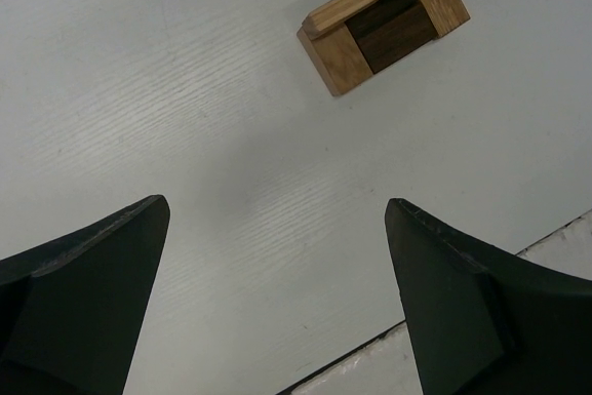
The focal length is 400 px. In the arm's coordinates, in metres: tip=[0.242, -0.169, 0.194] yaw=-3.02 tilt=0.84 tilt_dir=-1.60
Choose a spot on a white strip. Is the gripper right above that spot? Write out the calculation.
White strip: pixel (583, 235)
Going straight down, the gripper lands at: (246, 168)
Error right in the picture ≈ 0.318 m
Error up in the picture ≈ -0.065 m
Picture right, in the arm's axes = (cos(yaw), sin(yaw)) = (cos(-3.02), sin(-3.02)) = (-0.993, -0.121)
Picture up, in the arm's axes = (-sin(yaw), cos(yaw)) = (0.121, -0.993)
Move = error right × picture right + error up × picture up = 0.318 × (-0.993, -0.121) + (-0.065) × (0.121, -0.993) = (-0.324, 0.026) m
Goal = tip + move = (0.242, -0.169) + (-0.324, 0.026) = (-0.082, -0.143) m
Length of the move = √((-0.324)² + 0.026²) = 0.325 m
Lined up (within 0.02 m)? 0.325 ≥ 0.02, so no
